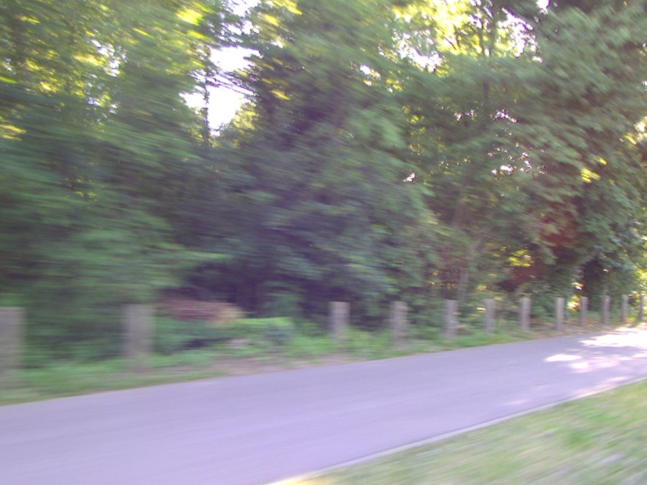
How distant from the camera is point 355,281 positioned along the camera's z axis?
1071 cm

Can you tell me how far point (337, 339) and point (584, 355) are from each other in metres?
4.67

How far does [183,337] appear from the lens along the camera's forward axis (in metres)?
8.71

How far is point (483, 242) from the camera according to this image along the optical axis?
15.7 meters

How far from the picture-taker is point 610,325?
58.2 feet

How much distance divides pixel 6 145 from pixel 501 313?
12.1m

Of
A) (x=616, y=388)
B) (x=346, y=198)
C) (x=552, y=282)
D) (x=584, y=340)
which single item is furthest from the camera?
(x=552, y=282)

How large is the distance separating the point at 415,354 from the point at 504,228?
6.13 metres

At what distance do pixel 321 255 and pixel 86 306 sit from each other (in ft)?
14.5

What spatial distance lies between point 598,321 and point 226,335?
42.8ft

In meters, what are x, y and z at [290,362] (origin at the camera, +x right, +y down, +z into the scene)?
(-0.49, 1.70, 8.73)

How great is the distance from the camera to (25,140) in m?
9.45

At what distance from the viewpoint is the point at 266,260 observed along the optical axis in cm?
1211

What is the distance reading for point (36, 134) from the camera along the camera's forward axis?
9.66 m

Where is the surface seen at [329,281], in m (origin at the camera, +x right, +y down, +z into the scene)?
(0.09, 0.70, 11.10)

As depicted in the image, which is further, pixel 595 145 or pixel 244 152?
pixel 595 145

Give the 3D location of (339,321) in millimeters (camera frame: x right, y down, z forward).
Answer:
(295, 1528, 12037)

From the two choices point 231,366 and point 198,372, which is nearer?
point 198,372

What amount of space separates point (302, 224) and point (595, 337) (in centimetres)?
767

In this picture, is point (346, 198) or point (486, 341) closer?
point (346, 198)

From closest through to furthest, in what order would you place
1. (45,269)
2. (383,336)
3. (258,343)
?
(45,269) → (258,343) → (383,336)

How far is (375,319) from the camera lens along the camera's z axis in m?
12.8

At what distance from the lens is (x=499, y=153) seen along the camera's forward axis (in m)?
14.3
